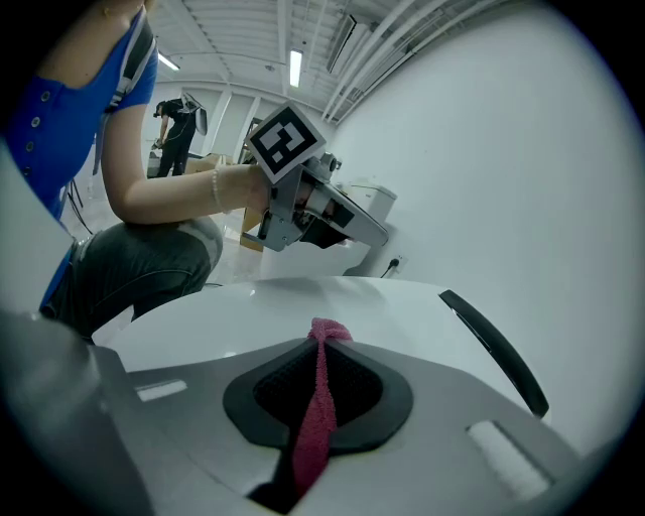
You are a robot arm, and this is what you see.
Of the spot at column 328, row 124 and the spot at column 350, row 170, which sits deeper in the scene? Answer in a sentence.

The spot at column 328, row 124 is deeper.

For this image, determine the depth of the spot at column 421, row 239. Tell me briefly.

23.6 inches.

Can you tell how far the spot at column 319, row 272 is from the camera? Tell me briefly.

31.9 inches, roughly.

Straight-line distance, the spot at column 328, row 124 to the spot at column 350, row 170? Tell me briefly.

Straight line: 120.3 inches.

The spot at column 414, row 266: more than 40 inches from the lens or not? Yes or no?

No.

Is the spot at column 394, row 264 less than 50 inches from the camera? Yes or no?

Yes.

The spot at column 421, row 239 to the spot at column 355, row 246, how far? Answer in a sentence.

They're about 12.4 inches apart.

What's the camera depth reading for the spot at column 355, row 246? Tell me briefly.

Maybe 29.8 inches.

